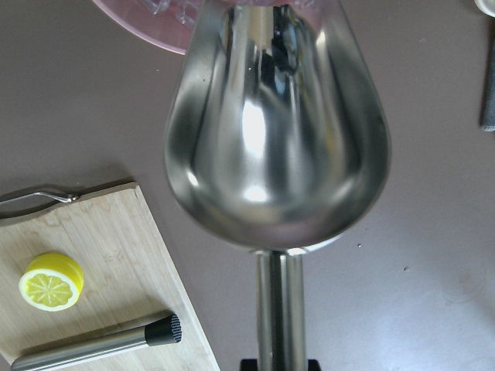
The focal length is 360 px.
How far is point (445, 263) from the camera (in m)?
0.451
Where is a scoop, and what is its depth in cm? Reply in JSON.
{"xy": [277, 146], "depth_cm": 12.2}
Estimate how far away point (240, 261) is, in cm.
42.2
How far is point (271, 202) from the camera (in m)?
0.121
